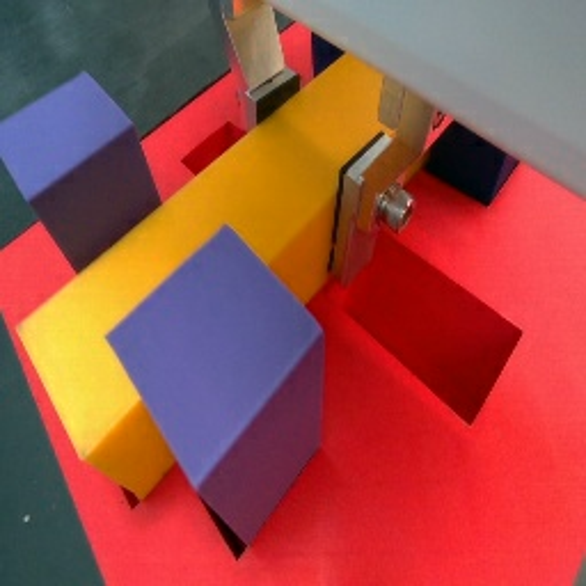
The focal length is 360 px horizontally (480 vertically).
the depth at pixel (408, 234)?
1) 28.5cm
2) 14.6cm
2
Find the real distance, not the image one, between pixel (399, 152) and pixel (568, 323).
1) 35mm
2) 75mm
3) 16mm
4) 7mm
2
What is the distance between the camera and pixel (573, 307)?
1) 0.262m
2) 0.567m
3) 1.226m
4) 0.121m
4
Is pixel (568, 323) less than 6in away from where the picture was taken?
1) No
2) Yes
2
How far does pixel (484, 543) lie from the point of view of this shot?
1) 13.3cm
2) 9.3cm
2
